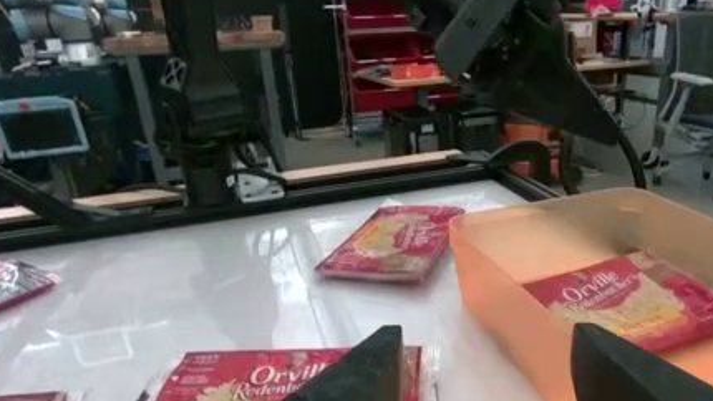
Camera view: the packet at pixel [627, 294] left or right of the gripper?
right

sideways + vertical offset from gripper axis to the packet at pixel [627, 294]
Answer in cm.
right: 13.4 cm and down: 11.5 cm

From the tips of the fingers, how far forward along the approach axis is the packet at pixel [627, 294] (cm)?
27.2 cm

